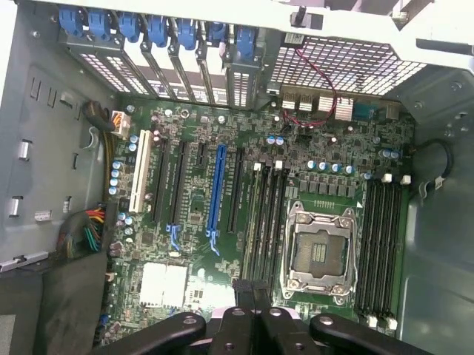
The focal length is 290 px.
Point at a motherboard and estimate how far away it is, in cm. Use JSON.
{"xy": [227, 195], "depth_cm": 31.2}
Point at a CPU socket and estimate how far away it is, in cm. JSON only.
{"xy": [318, 265], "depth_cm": 30.6}
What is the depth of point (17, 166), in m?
0.190
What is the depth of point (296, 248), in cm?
30.7
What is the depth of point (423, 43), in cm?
18.6
